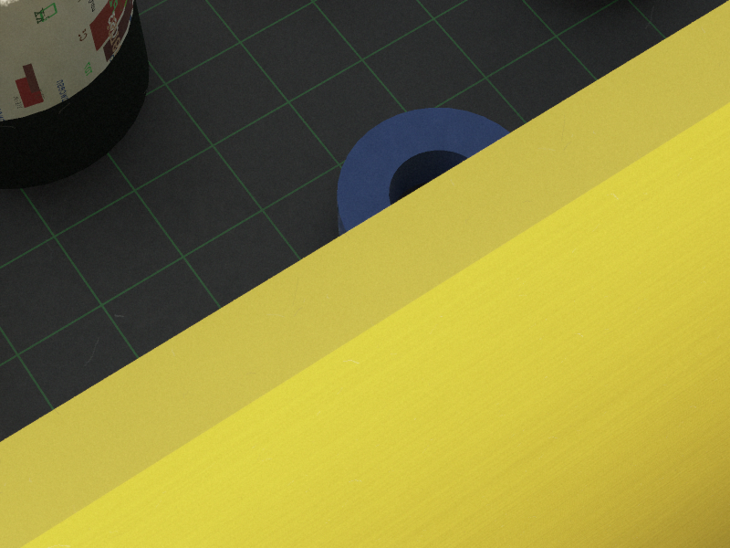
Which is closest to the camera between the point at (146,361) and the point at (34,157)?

point at (146,361)

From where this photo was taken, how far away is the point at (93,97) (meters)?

0.509

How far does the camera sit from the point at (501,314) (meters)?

0.348

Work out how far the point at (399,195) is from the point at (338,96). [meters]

0.045

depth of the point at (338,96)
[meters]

0.548

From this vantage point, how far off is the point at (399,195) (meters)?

0.529

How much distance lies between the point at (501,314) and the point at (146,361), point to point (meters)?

0.082

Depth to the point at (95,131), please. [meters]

0.523

